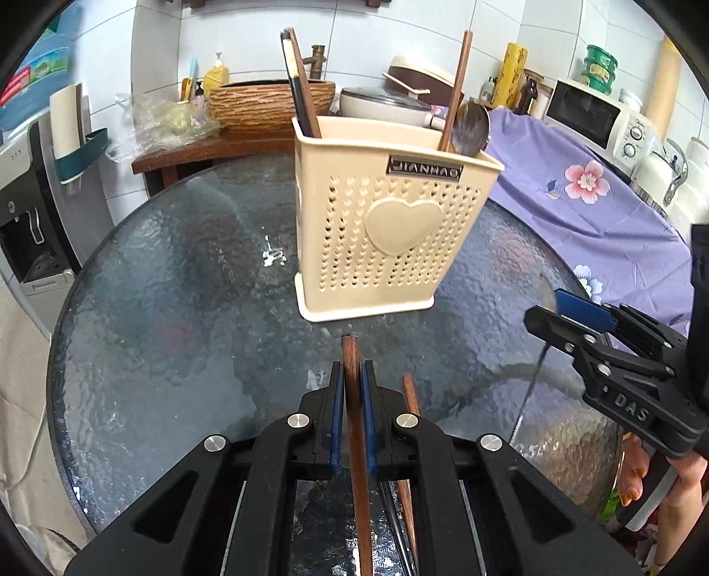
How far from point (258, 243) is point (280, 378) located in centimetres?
17.0

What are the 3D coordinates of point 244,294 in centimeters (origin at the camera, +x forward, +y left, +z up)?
(24.5, 10.4, 0.4)

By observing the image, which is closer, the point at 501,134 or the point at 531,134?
the point at 531,134

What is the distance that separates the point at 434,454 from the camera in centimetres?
6.0

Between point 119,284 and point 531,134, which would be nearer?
point 119,284

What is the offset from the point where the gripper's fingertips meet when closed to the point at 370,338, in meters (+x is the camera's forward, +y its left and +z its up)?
(0.104, -0.014, 0.000)

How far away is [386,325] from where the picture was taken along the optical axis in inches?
9.68

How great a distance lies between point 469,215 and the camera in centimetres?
18.3

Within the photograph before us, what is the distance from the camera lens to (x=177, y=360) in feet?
0.617

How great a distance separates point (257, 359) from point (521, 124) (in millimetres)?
1129

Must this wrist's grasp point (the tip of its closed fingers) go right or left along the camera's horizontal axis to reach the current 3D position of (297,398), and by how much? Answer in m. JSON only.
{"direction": "left", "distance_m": 0.042}

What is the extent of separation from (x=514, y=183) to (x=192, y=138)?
90.9cm

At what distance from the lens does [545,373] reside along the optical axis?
0.762 feet

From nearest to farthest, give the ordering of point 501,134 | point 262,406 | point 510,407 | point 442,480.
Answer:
1. point 442,480
2. point 262,406
3. point 510,407
4. point 501,134

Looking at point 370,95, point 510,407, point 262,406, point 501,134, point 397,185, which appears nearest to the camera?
point 397,185

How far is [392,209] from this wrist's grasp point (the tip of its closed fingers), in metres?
0.099

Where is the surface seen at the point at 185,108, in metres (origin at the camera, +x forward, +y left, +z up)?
(0.521, 0.481, 0.541)

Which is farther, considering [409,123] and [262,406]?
[409,123]

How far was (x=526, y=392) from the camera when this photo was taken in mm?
215

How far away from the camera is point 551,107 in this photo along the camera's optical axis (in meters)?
0.649

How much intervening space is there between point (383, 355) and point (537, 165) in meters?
0.897

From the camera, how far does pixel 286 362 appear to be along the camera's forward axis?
0.207 meters

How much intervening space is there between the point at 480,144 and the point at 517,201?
642 mm

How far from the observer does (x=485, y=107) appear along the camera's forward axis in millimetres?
886

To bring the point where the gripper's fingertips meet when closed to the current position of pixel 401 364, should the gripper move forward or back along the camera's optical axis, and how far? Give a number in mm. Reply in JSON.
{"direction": "forward", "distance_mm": 91}

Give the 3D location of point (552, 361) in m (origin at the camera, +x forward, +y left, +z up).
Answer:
(0.244, -0.226, -0.072)

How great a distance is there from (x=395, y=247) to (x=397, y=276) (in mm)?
35
